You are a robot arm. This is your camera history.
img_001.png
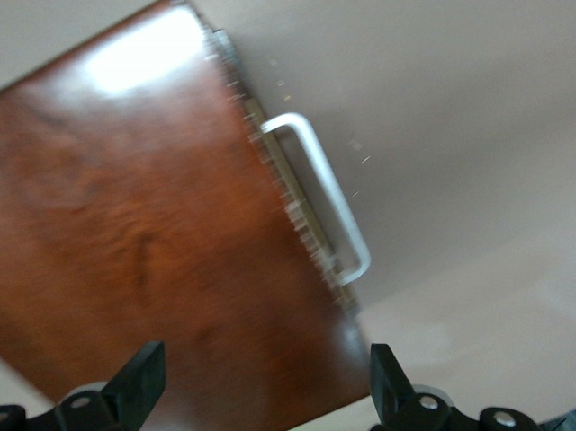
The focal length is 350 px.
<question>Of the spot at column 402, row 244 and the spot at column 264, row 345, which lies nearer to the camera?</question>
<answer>the spot at column 264, row 345</answer>
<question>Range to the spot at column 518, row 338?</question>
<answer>584 millimetres</answer>
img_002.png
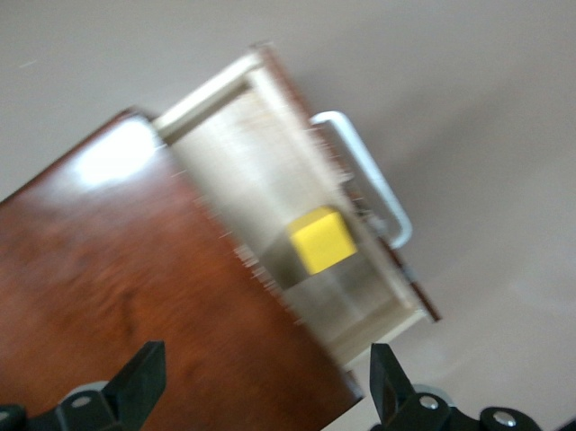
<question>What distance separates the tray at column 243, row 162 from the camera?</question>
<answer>486 millimetres</answer>
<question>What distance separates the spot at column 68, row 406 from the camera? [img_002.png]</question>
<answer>102 millimetres</answer>
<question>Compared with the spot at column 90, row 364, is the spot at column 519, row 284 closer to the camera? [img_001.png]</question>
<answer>no</answer>
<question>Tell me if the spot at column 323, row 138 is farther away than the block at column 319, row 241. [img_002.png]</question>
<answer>no</answer>
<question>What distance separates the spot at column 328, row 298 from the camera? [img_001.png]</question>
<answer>274 millimetres</answer>
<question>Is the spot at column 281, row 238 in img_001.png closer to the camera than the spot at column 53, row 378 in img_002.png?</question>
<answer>yes</answer>
